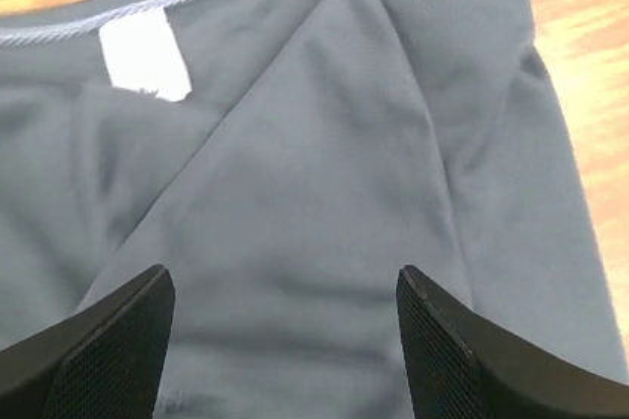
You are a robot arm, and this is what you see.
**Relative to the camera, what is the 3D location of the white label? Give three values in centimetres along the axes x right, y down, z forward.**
(-5.8, -5.5, 20.6)

